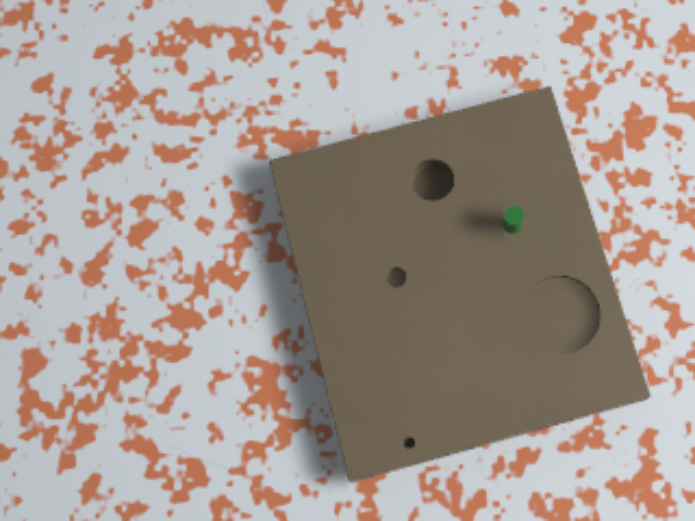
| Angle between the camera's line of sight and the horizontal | 75 degrees |
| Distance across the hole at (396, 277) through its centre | 0.8 cm |
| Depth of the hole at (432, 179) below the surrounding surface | 1.1 cm |
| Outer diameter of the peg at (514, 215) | 0.8 cm |
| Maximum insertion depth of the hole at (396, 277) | 0.4 cm |
